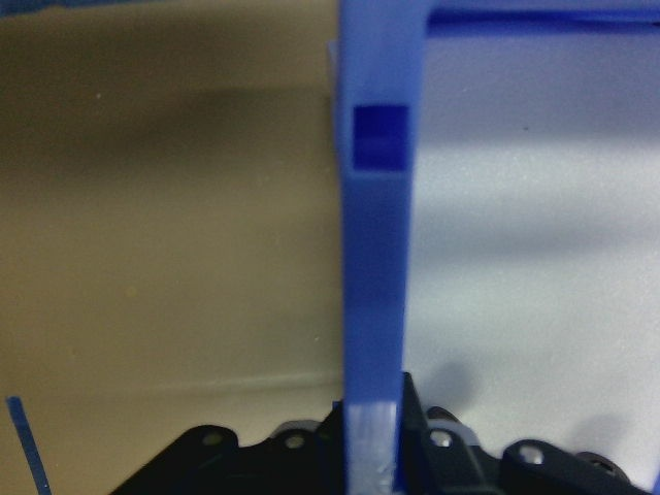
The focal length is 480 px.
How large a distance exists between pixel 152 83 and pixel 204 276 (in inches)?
4.56

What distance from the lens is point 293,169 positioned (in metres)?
0.277

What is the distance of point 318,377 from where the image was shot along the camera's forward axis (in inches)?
12.50

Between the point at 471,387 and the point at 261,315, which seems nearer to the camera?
the point at 471,387

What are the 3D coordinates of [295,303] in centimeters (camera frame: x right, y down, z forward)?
(-2.5, 3.6, 30.5)

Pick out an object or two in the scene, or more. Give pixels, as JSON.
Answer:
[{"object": "battery box", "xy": [372, 258]}]

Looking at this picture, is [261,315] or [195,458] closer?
[195,458]

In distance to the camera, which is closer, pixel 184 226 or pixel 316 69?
pixel 316 69

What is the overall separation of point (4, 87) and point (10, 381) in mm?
187

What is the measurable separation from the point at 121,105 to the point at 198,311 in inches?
5.10

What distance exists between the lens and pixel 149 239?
0.285 meters

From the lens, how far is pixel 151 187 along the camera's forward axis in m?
0.274

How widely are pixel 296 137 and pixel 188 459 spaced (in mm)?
198

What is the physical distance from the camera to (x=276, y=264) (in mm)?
298

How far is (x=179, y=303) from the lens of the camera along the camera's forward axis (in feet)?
0.987

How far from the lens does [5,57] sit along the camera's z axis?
245mm

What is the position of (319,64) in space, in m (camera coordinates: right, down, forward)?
(-0.008, -0.098, 0.255)

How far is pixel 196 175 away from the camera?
27.4 cm
